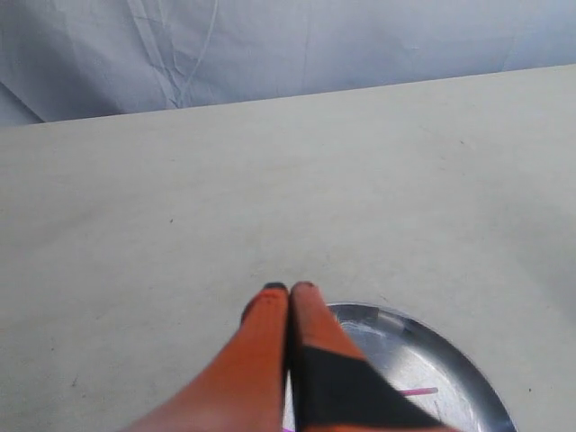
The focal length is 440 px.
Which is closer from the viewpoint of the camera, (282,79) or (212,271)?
(212,271)

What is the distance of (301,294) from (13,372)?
1.338 feet

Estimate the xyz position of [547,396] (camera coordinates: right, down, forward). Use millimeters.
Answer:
(235, 181, 403)

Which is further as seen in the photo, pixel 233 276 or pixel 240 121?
pixel 240 121

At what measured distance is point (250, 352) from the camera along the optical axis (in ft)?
0.27

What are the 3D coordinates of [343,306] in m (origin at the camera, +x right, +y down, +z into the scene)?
(0.059, 0.115, 0.459)

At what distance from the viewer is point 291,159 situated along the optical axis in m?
0.63

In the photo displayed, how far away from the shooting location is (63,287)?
1.525ft

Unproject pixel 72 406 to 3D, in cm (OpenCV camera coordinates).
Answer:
(-18.5, 18.2, 38.6)

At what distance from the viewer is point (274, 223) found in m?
0.55

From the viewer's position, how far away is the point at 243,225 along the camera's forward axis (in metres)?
0.54

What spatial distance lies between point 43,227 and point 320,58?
54.1cm

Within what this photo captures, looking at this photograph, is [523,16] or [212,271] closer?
[212,271]

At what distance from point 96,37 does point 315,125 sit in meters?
0.38

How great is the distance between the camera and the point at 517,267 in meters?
0.51

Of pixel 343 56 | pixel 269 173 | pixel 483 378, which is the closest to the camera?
pixel 483 378

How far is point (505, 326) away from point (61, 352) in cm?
43.3

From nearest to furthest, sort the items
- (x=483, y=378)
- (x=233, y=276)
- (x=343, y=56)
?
1. (x=483, y=378)
2. (x=233, y=276)
3. (x=343, y=56)

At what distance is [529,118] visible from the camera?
0.74 meters

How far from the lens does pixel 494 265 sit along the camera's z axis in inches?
20.04

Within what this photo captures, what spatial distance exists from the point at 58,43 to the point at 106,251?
40.4 centimetres

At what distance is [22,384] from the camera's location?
0.40 meters

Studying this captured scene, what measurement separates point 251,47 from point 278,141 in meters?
0.23
